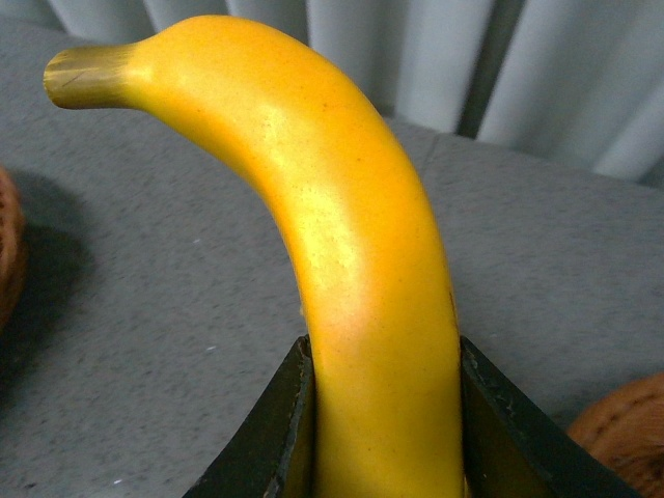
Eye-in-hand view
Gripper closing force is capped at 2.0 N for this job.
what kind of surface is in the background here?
grey speckled surface
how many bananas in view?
just one
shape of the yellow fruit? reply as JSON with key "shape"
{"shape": "curved"}
If you measured straight from the raised banana at pixel x=353, y=259 to point x=542, y=374 with a ruler, what would you get?
approx. 0.249 m
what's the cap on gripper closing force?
The gripper closing force is capped at 2.0 N.
